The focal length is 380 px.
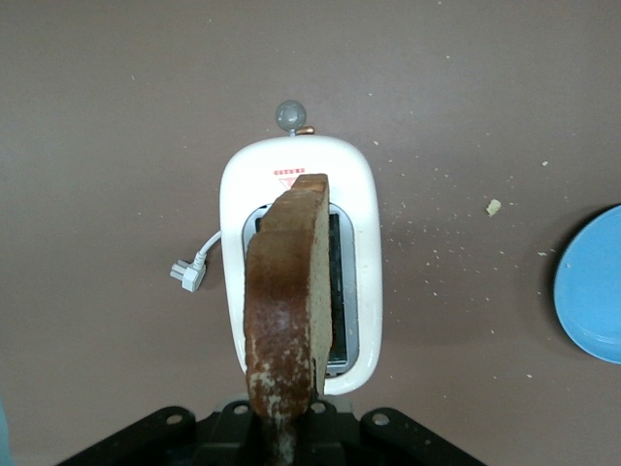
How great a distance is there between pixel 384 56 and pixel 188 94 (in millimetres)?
229

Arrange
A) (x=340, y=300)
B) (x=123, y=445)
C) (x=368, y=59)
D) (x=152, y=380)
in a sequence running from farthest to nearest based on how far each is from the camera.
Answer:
(x=152, y=380) > (x=368, y=59) > (x=340, y=300) > (x=123, y=445)

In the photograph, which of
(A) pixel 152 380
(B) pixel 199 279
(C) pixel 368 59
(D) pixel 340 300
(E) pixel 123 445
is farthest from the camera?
(A) pixel 152 380

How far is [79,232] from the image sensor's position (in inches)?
18.71

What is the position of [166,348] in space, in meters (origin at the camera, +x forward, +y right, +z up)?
(0.499, -0.196, -0.148)

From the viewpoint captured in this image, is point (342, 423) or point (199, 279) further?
point (199, 279)

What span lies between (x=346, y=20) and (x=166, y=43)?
20.7 centimetres

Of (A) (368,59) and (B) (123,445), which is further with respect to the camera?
(A) (368,59)

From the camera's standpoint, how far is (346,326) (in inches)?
12.38

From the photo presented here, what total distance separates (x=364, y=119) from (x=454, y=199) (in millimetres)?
142

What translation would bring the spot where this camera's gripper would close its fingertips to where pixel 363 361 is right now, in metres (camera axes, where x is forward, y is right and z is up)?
(0.151, 0.052, -0.042)

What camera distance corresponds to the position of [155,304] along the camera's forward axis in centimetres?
48.8

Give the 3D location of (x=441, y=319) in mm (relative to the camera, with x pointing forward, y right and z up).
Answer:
(473, 162, -104)

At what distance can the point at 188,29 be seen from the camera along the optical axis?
0.425m

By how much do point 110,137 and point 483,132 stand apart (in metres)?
0.441

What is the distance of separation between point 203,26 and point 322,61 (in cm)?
14.1

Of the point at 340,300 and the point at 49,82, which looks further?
the point at 49,82

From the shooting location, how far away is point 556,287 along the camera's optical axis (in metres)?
0.435

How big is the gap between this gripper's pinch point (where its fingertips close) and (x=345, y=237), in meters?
0.153

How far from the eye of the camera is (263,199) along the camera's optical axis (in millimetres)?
292

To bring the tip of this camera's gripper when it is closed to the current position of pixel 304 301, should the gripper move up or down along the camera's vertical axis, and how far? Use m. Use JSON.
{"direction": "up", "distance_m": 0.044}

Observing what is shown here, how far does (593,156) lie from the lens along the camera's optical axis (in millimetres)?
427

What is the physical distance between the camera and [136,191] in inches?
18.18

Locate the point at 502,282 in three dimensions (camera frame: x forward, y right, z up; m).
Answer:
(0.459, 0.231, -0.055)

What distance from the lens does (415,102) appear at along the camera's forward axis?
1.400 ft

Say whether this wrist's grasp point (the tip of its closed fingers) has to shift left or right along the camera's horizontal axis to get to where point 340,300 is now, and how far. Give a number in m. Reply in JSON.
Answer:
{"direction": "right", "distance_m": 0.033}

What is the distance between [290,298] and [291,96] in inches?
14.74
